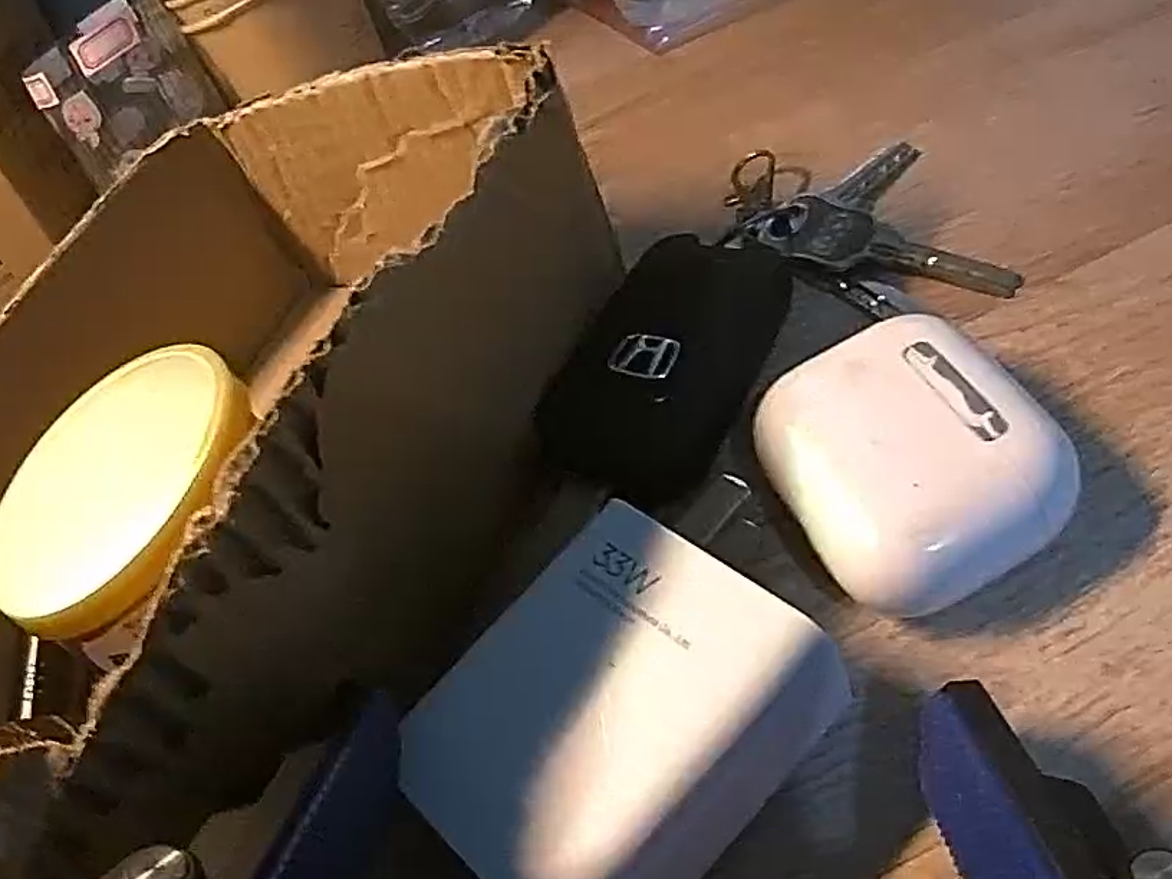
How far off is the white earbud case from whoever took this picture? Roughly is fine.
About 13 cm.
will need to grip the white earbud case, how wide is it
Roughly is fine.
Just about 4 cm.
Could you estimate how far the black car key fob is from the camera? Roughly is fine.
Close to 17 cm.
